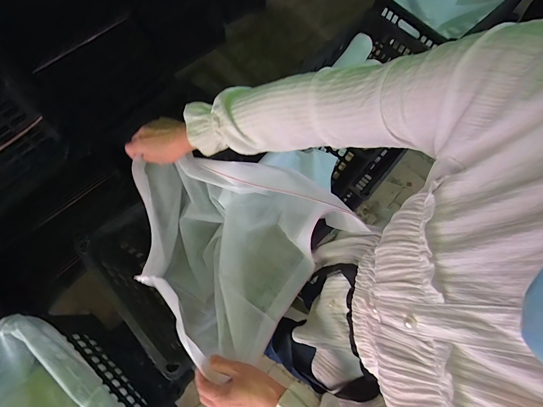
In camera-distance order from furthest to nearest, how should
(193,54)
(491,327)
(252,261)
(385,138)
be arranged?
(193,54) > (252,261) > (385,138) > (491,327)

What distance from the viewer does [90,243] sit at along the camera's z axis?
1.760ft

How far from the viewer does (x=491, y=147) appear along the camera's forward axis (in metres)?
0.214

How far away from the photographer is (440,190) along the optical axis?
0.794 ft

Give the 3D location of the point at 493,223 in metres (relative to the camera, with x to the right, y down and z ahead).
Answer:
(0.157, 0.014, 0.206)

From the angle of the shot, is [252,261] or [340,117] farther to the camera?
[252,261]

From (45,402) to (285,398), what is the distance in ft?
1.894

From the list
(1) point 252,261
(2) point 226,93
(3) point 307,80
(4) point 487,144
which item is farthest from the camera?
(1) point 252,261

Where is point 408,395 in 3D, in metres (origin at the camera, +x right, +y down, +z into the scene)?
(0.106, 0.149, 0.226)

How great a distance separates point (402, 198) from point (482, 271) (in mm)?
1451

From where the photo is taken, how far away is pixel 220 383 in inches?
16.92

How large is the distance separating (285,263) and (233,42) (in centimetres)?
155.5

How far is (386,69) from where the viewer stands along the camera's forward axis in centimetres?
27.2

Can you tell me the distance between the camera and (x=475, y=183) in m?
0.221

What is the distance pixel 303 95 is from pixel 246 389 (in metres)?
0.397

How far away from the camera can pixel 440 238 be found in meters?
0.234

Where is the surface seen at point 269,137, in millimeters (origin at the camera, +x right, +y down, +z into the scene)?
(-3, -90, 393)

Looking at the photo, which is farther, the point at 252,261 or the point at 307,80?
the point at 252,261

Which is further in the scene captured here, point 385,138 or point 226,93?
point 226,93

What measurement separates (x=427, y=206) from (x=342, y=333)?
0.268 meters

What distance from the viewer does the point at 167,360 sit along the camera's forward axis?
1.573ft

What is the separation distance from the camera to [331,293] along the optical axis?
47.9cm

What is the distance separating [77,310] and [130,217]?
0.876 m
